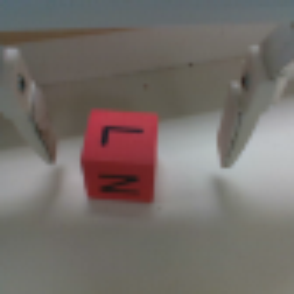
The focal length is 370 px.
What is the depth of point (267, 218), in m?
0.188
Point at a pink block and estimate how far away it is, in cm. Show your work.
Location: (120, 155)
Endpoints: (116, 196), (122, 112)
Size in the image = √((122 - 116)² + (196 - 112)²) = 84 px
True size ≈ 4.2 cm
Depth = focal length × true size / size in the image = 370 × 4.2 / 84 = 18.5 cm
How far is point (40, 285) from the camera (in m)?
0.162
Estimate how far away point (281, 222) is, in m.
0.187
